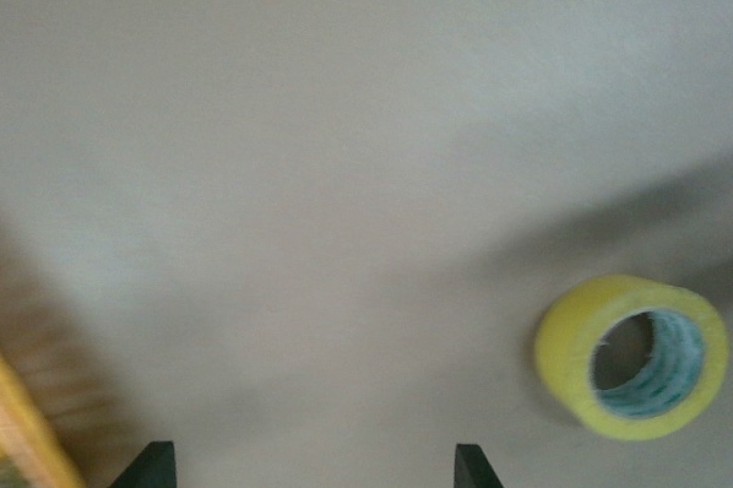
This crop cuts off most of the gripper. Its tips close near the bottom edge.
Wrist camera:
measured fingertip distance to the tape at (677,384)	29.4 centimeters.
